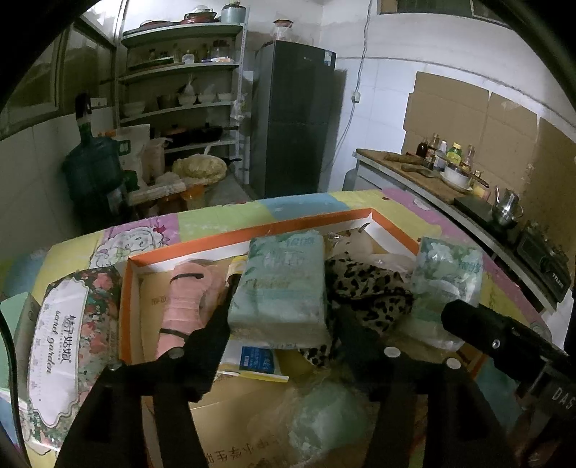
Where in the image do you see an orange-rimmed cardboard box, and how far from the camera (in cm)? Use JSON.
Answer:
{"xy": [252, 230], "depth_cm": 22.0}

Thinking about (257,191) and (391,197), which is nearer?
(391,197)

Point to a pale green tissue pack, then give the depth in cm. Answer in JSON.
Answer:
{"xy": [281, 284], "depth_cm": 11.5}

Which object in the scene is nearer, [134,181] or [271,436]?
[271,436]

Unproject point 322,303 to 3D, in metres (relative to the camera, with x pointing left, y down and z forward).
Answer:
(-0.018, 0.026, 0.107)

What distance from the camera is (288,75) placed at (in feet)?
4.191

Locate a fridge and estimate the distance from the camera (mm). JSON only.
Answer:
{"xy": [295, 119], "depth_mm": 1569}

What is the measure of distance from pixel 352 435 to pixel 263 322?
0.076 meters

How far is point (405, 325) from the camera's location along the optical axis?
0.132 metres

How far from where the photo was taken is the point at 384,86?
1.205 m

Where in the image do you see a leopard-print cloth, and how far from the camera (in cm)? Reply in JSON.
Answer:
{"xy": [367, 292], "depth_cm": 12.4}

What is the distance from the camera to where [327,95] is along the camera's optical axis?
1.525 metres

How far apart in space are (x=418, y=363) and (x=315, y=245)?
94 millimetres

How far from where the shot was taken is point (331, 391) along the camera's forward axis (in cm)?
10.0

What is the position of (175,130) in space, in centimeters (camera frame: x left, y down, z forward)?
(90.1, -99.0, 143.9)

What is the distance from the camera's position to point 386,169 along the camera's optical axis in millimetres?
887

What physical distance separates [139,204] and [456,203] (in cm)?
121.9

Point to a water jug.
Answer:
(94, 169)

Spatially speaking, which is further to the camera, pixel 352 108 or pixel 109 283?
pixel 352 108

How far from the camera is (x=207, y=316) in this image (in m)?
0.150

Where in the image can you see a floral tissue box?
[65, 342]

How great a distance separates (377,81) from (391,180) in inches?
42.61

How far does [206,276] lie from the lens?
179mm
